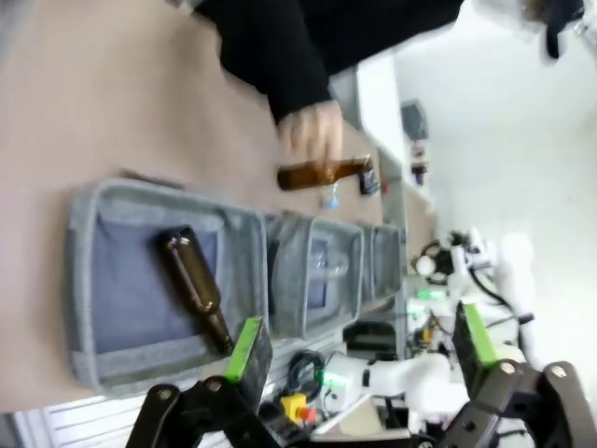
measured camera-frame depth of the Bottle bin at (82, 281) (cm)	26.2
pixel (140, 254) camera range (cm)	40.1
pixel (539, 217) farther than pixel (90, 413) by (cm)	243.8
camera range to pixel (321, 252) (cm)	79.5
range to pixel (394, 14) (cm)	61.1
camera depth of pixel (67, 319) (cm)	28.5
